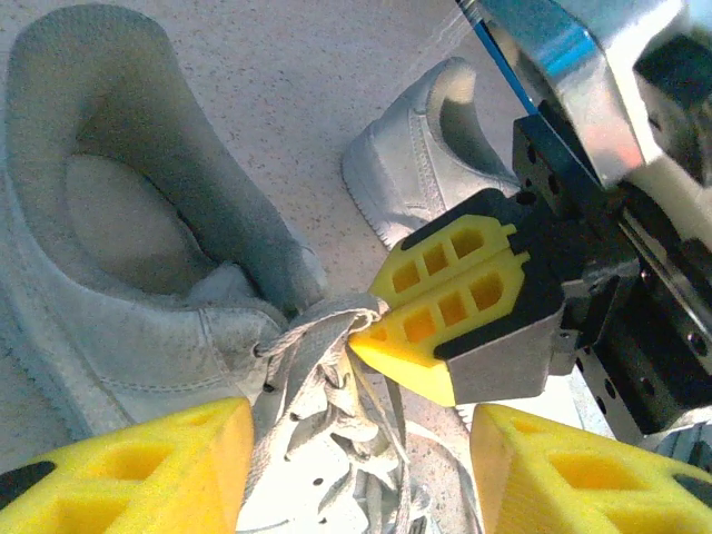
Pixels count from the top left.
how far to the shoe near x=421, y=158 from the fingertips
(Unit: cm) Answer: approx 22.4 centimeters
